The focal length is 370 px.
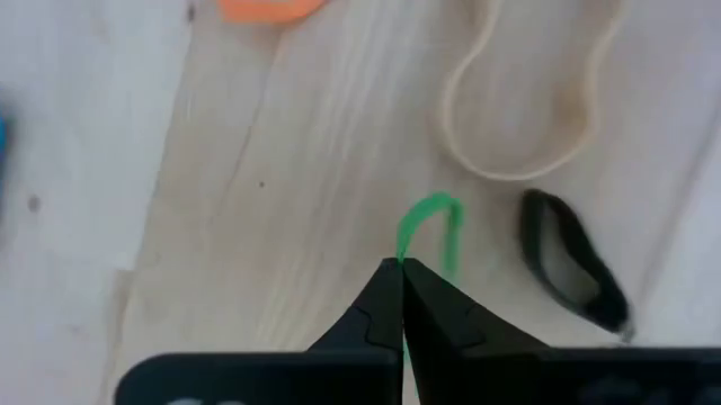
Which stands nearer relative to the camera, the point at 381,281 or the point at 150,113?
the point at 381,281

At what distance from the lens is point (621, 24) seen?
0.422ft

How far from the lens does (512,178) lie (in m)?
0.13

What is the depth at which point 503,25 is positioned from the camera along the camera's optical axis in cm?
12.6

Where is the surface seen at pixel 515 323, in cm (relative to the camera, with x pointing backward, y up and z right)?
(-14.2, -4.6, 5.9)

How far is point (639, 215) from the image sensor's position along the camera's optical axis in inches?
5.48

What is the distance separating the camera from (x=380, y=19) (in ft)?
0.40

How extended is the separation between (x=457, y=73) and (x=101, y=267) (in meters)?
0.14

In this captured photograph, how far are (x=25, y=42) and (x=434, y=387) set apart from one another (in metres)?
0.16

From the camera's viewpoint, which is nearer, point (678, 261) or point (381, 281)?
point (381, 281)

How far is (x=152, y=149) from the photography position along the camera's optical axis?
0.405 ft

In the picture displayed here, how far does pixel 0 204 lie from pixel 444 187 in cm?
15.3

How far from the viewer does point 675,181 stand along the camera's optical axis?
0.453 ft

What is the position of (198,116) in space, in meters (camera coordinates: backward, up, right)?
(-0.123, 0.030, -0.056)

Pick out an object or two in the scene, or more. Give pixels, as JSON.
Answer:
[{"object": "tan band", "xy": [521, 96]}, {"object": "thin green rubber band", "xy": [432, 230]}, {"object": "black band", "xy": [569, 264]}]

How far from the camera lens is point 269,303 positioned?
134mm

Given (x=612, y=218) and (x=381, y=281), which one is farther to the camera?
(x=612, y=218)

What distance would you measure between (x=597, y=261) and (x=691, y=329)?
0.188 feet
